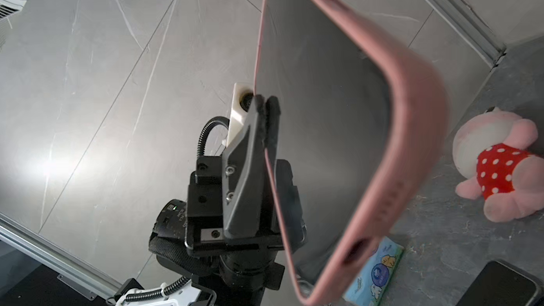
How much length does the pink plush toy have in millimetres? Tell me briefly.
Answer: Estimated 160 mm.
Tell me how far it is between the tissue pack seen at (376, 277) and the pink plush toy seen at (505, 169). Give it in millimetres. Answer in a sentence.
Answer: My estimate is 270 mm.
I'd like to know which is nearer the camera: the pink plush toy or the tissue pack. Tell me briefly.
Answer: the pink plush toy
